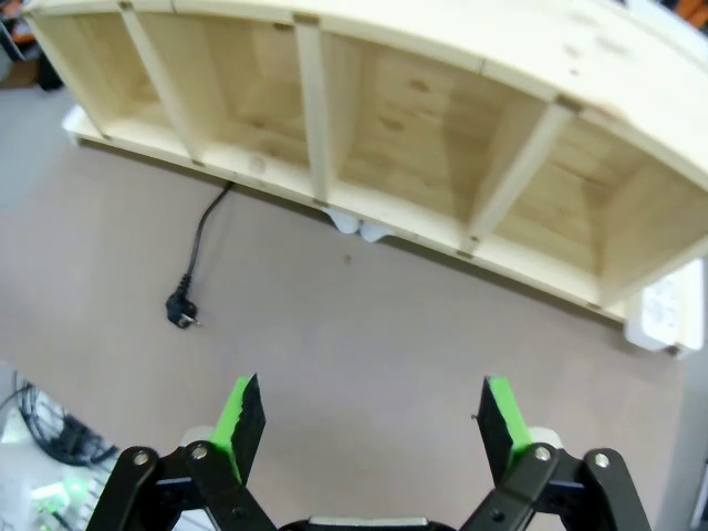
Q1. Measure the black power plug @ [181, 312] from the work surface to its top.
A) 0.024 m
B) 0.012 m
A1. A) 0.024 m

